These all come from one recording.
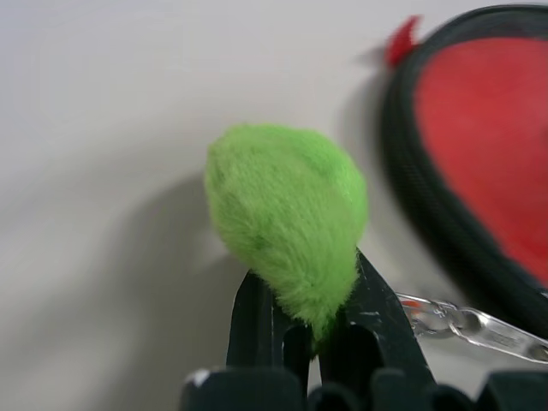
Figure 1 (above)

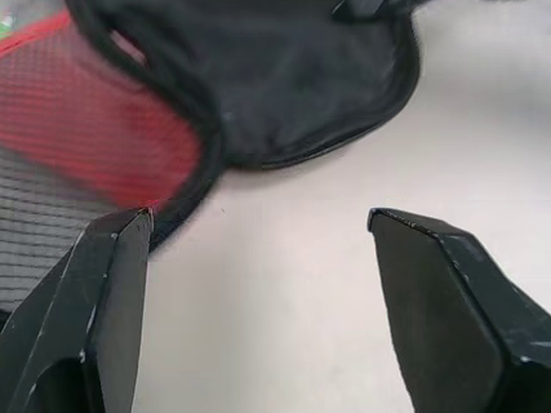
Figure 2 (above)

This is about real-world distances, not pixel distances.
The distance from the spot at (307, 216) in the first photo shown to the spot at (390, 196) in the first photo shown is 7.0 centimeters.
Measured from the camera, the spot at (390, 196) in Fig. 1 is 12.4 centimeters away.
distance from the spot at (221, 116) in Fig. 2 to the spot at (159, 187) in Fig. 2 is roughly 4.3 centimeters
